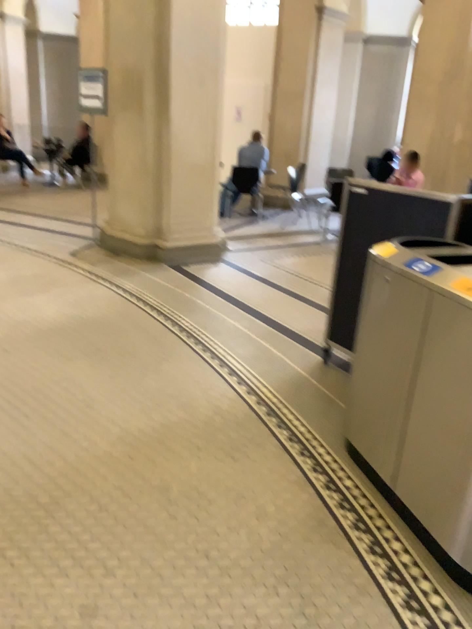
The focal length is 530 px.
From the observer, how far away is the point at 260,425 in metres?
2.76

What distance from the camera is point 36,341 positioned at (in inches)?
138

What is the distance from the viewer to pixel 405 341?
2.00 metres

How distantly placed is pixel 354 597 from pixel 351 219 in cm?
200

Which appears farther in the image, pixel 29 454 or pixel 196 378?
pixel 196 378

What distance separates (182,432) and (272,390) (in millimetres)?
692

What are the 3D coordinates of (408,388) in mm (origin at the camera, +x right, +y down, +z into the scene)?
(652, 288, 2014)

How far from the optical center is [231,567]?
186 centimetres

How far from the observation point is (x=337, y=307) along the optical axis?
3.32 meters

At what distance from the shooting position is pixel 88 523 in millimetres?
2023

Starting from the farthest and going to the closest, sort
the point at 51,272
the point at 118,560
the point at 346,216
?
1. the point at 51,272
2. the point at 346,216
3. the point at 118,560

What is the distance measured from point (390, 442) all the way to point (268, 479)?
1.85 ft

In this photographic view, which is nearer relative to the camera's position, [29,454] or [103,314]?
[29,454]

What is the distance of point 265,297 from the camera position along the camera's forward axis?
183 inches

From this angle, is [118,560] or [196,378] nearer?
[118,560]

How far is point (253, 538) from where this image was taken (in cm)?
200

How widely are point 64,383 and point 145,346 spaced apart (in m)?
0.69

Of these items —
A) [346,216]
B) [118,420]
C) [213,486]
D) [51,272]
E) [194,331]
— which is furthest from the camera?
[51,272]

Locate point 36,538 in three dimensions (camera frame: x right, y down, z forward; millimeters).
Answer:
(-734, 827, 1938)

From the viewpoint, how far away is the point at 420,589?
5.97 feet

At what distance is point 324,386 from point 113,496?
4.96 ft

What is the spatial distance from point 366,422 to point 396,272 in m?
0.74

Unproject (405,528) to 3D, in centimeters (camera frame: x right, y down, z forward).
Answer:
(66, 85, 208)
